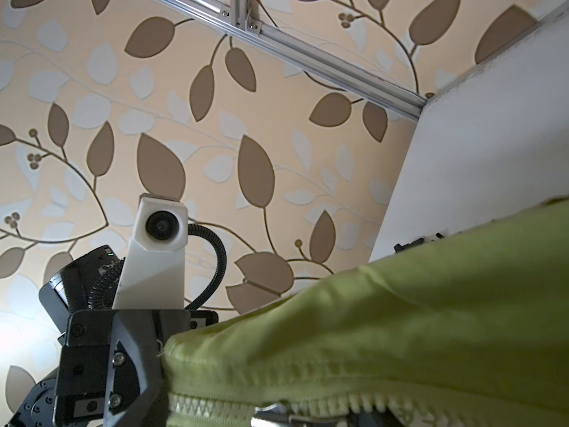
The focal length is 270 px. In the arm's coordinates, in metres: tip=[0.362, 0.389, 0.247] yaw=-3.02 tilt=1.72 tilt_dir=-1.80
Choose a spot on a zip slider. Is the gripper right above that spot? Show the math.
Zip slider: pixel (297, 424)
Where the gripper would land: (254, 393)
Gap right in the picture ≈ 0.002 m
Gap up in the picture ≈ -0.009 m
Picture right, in the arm's axes = (cos(yaw), sin(yaw)) = (cos(-3.02), sin(-3.02)) = (-0.993, -0.121)
Picture up, in the arm's axes = (-sin(yaw), cos(yaw)) = (0.121, -0.993)
Move = gap right × picture right + gap up × picture up = 0.002 × (-0.993, -0.121) + (-0.009) × (0.121, -0.993) = (-0.003, 0.009) m
New position = tip + move = (0.362, 0.389) + (-0.003, 0.009) = (0.359, 0.398) m
Distance to move = √((-0.003)² + 0.009²) = 0.009 m
Lined up (within 0.02 m)? 0.009 < 0.02, so yes
